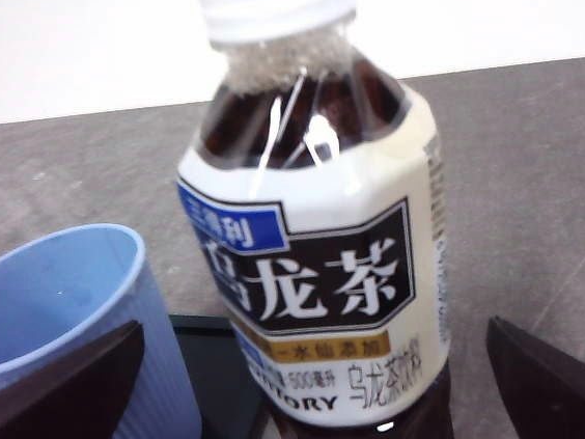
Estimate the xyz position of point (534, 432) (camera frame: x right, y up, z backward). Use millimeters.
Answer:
(51, -45, -97)

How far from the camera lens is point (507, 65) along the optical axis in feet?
1.822

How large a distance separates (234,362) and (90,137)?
490 millimetres

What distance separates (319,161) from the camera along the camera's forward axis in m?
0.089

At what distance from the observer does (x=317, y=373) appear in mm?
113

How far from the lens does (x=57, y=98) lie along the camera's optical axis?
2.408 feet

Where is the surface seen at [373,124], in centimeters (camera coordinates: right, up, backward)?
(1.6, 1.9, -9.3)

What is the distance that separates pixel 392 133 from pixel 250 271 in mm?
41

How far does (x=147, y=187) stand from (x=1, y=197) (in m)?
0.184

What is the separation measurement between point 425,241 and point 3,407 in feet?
0.281

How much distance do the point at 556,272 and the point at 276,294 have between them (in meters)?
0.241

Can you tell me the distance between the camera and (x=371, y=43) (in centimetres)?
57.8

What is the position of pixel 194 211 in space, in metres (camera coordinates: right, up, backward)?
(-0.021, 0.002, -0.103)

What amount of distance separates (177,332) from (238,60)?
239 millimetres

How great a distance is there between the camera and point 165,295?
0.340m

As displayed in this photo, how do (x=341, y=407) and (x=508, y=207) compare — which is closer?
(x=341, y=407)

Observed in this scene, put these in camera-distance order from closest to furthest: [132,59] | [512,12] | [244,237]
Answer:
[244,237] → [512,12] → [132,59]

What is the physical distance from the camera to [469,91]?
20.47 inches

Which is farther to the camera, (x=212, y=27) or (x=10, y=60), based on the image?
(x=10, y=60)

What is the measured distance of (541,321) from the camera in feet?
0.824

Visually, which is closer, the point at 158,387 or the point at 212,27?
the point at 212,27

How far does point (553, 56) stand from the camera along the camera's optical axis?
1.761 ft

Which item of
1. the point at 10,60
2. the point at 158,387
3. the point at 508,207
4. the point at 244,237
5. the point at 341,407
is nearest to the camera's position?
the point at 244,237
